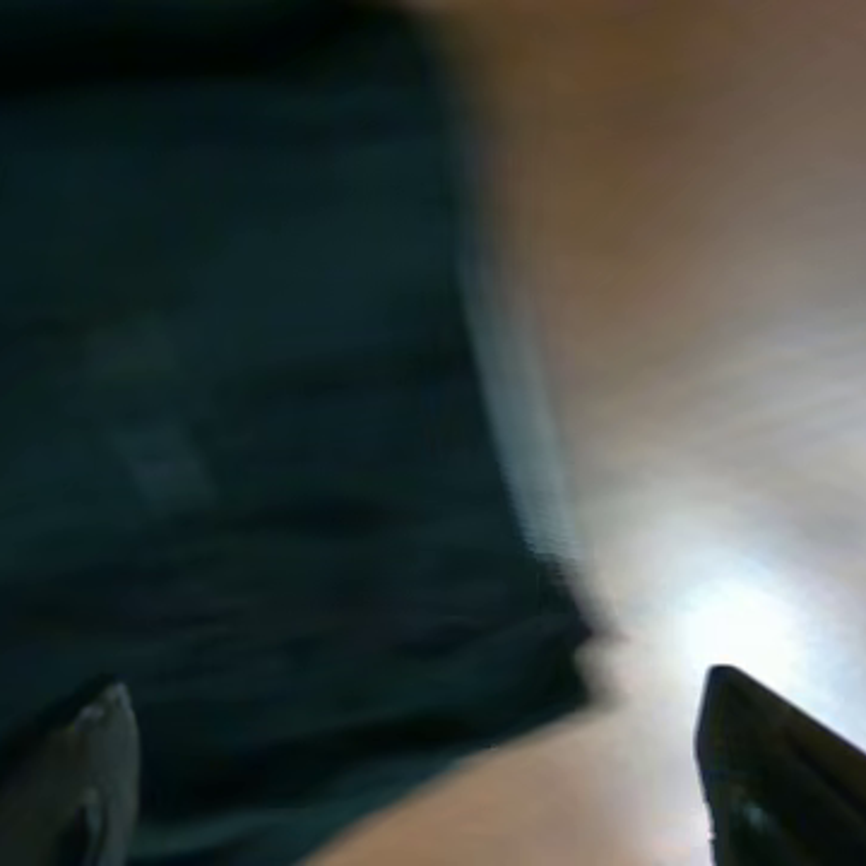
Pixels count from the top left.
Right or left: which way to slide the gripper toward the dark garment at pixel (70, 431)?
left
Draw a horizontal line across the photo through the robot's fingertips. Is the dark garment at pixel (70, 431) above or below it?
above
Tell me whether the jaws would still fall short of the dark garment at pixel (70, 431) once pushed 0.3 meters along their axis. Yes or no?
no
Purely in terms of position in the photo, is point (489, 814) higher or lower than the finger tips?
lower
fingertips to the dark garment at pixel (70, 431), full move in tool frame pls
left by 0.101 meters, down by 0.026 meters and forward by 0.130 meters
